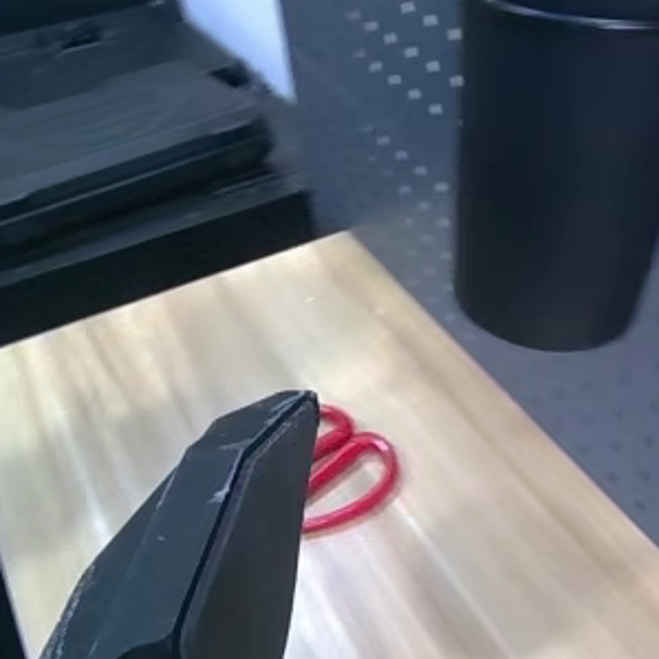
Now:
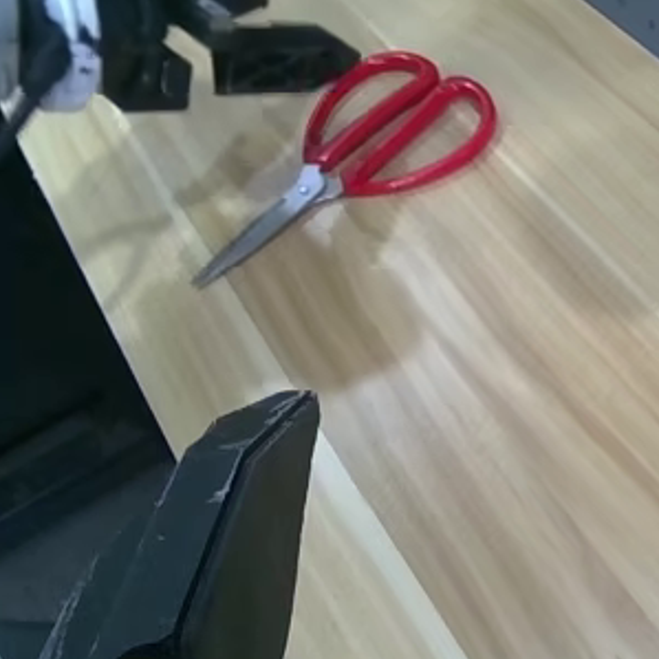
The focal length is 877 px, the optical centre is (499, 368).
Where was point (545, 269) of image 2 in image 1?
[424, 615]
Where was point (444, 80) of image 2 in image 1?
[357, 434]
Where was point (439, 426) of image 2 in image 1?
out of view
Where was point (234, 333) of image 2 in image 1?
hidden
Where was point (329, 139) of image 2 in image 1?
hidden
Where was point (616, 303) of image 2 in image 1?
[481, 651]
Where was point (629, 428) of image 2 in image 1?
out of view
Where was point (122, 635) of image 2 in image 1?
on the gripper
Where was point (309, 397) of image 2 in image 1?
on the gripper
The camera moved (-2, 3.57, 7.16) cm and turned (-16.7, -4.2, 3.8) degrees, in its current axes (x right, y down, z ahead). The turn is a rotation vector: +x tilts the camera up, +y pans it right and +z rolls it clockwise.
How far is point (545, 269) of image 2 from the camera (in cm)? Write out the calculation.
Same point in image 1: (424, 615)
Lens distortion: small
With the camera's turn undone = (424, 615) rotated by (16.7, 4.2, -3.8) degrees = (498, 355)
Shift in y = 355 − 269 = 86 px
Pixels from centre = 355 − 368 = -13 px
Depth = (focal length × move down − pixels from centre × move ahead) / shift = (877 × 3.57 − (-13) × 7.16) / 86 = (3130.89 − (-93.08)) / 86 = 3223.97 / 86 = 37.5 cm
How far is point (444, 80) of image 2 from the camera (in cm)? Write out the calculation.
Same point in image 1: (357, 434)
Lens distortion: small
With the camera's turn undone = (357, 434) rotated by (16.7, 4.2, -3.8) degrees = (417, 183)
Shift in y = 183 − 80 = 103 px
Pixels from centre = 183 − 368 = -185 px
Depth = (focal length × move down − pixels from centre × move ahead) / shift = (877 × 3.57 − (-185) × 7.16) / 103 = (3130.89 − (-1324.6)) / 103 = 4455.49 / 103 = 43.3 cm
